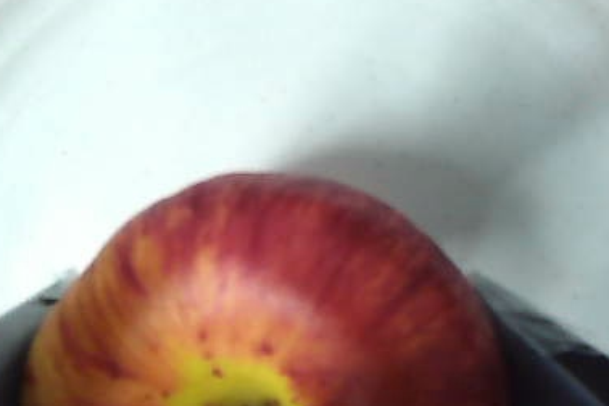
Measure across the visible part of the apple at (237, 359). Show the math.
True size ≈ 6.2 cm
Edge pixels: (29, 359), (500, 359)
Apparent size = 500 − 29 = 471 px
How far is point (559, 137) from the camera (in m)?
0.147
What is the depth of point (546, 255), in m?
0.147
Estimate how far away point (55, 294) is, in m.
0.118
